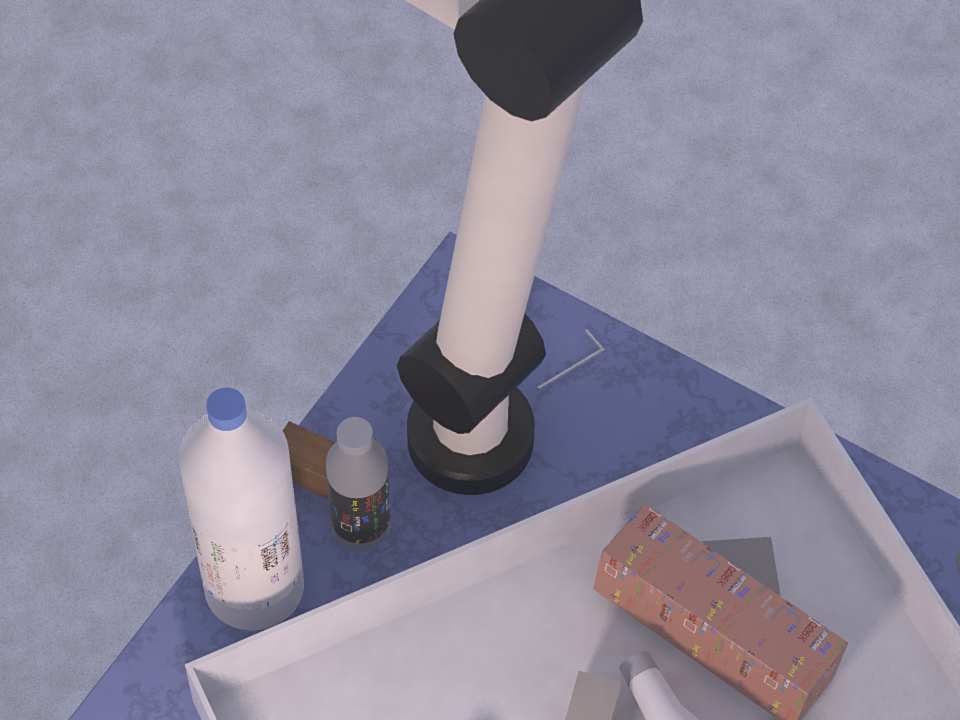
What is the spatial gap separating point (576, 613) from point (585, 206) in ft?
3.794

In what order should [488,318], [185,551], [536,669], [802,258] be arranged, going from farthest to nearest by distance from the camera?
[802,258] > [185,551] > [536,669] > [488,318]

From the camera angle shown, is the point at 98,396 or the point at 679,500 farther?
the point at 98,396

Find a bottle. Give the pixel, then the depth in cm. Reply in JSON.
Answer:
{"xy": [358, 487], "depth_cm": 203.1}

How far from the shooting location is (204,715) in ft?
6.551

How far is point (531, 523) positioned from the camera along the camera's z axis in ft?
6.770

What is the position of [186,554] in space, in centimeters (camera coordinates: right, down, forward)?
(-35.4, 23.5, 289.1)

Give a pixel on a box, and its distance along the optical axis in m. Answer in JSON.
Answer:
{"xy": [718, 615], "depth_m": 2.013}

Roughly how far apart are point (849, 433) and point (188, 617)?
1155 mm

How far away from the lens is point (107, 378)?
302.2cm

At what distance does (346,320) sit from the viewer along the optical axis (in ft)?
10.076

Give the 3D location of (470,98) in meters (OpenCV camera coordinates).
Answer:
(-0.013, -0.357, 3.264)

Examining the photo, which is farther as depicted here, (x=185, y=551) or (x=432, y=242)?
(x=432, y=242)

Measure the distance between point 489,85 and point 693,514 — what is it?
0.637 meters

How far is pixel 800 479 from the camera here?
85.38 inches

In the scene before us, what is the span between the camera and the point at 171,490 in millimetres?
2937

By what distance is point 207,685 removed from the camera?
202.8 cm

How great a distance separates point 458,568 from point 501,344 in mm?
216

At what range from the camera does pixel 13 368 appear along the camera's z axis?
3.028 m
